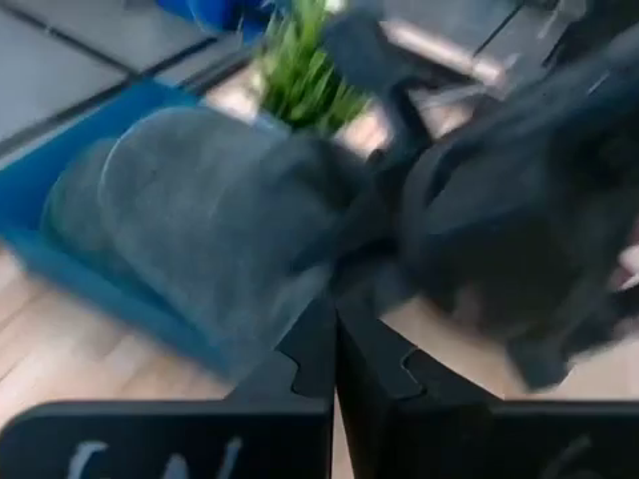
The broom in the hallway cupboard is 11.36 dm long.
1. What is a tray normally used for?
Holding or carrying things
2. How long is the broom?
11.36 dm
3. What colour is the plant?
The plant is green.
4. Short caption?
Blurry gripper view of soft grey items
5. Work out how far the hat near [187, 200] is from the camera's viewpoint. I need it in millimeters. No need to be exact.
244
